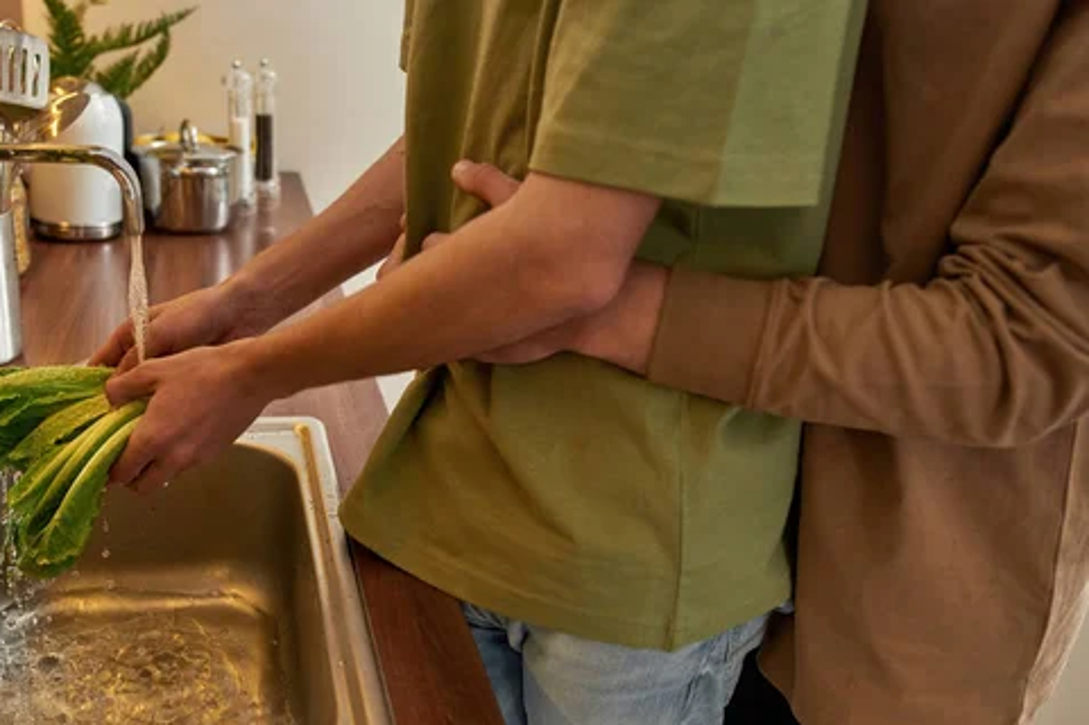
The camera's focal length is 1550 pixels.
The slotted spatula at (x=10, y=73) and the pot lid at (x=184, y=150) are 62.2 cm apart.
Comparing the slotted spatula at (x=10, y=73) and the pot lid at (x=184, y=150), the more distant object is the pot lid.
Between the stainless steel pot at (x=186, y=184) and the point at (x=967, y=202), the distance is 127.3 cm.
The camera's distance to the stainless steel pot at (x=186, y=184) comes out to 210.5 cm.
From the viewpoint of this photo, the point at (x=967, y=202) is 103.8 cm away.
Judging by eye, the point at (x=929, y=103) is 103.5 cm from the camera.
